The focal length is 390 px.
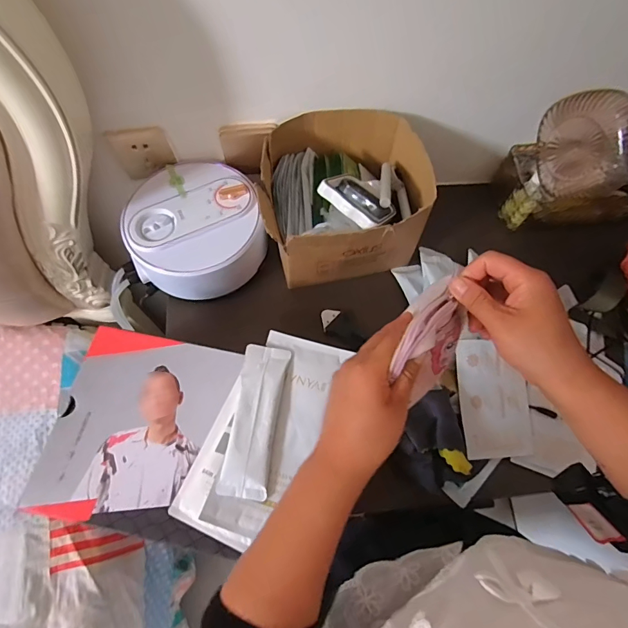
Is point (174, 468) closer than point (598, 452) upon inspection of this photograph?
No

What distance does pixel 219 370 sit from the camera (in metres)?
0.457

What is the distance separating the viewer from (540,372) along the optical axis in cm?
30.1

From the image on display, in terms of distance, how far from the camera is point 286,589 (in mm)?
258

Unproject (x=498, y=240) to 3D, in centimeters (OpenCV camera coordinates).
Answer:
(32.9, -13.0, 70.0)

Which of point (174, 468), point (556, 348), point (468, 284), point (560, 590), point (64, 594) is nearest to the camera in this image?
point (560, 590)

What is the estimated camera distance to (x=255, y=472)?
404 millimetres

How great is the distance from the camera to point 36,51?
0.357 m

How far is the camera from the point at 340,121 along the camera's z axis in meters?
0.572

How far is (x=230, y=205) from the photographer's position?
568mm

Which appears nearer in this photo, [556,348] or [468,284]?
[556,348]

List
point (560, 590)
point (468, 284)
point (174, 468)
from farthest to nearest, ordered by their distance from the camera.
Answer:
point (174, 468), point (468, 284), point (560, 590)

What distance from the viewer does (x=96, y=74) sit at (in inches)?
22.08

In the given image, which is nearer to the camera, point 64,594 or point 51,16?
point 51,16

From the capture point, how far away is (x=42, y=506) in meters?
0.397

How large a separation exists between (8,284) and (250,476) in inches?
20.32

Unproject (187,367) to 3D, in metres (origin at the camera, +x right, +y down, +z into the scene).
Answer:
(-0.148, 0.062, 0.461)

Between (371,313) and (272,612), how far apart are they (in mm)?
422

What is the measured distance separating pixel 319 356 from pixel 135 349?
217 millimetres

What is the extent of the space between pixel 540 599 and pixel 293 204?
49.4 centimetres

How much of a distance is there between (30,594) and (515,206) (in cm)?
101.6

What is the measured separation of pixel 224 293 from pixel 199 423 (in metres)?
0.212

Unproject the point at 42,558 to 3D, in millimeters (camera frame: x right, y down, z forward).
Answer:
(-457, 413, 664)
